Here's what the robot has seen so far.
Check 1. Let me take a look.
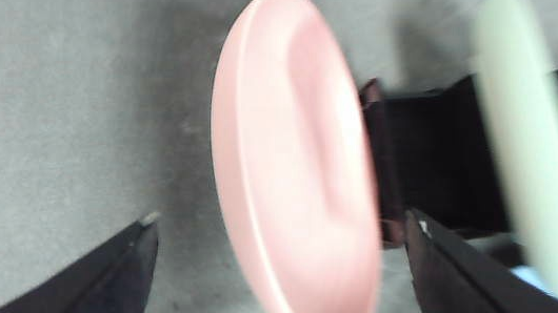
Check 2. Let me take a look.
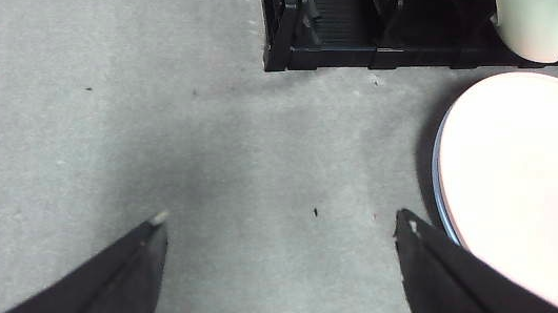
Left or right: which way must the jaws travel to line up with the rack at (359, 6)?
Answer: right
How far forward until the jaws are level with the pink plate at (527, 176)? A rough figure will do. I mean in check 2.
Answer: 23 cm
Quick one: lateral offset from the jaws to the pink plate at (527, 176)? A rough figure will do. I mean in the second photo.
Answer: 19 cm right
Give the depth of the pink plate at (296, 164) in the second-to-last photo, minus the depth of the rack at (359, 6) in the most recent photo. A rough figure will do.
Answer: -12 cm
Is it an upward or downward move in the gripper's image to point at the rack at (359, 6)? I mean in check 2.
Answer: up
